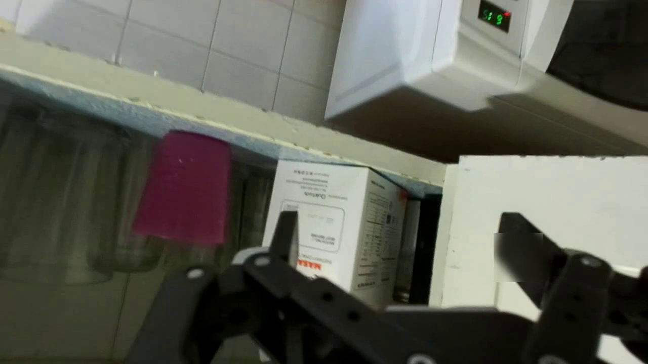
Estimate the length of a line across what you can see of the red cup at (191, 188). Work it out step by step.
Actual size ≈ 6.5 cm
Endpoints: (147, 179), (229, 196)
Size in pixels = sqrt((229 - 147)^2 + (196 - 179)^2) = 84 px
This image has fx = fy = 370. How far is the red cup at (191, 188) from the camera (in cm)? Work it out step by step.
Distance = focal length * actual size / size in pixels = 370 * 6.5 / 84 = 28.6 cm
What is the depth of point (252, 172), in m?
0.49
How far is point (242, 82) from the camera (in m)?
0.58
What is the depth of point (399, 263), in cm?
46.4
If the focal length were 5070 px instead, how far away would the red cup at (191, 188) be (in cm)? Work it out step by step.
Distance = focal length * actual size / size in pixels = 5070 * 6.5 / 84 = 392.3 cm
